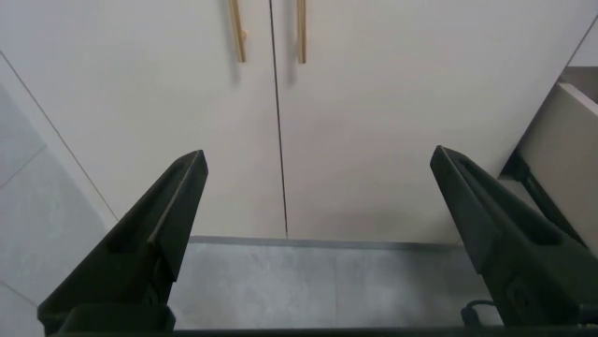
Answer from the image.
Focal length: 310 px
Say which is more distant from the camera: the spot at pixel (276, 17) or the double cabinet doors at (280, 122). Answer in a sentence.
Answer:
Given the spot at pixel (276, 17) and the double cabinet doors at (280, 122), the farther one from the lens is the double cabinet doors at (280, 122).
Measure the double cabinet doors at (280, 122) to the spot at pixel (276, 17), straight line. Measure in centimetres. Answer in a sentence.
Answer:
The double cabinet doors at (280, 122) and the spot at pixel (276, 17) sit about 14.8 cm from each other.
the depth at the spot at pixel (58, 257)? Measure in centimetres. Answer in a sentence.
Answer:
The camera depth at the spot at pixel (58, 257) is 53.8 cm.
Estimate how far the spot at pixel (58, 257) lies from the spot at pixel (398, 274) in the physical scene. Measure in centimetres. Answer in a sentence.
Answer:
The spot at pixel (398, 274) and the spot at pixel (58, 257) are 69.4 cm apart.
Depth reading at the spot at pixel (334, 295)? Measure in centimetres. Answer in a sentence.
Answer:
From where the picture was taken, the spot at pixel (334, 295) is about 69.2 cm away.
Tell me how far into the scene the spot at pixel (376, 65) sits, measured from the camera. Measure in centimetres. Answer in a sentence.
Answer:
From the lens, the spot at pixel (376, 65) is about 40.2 cm away.
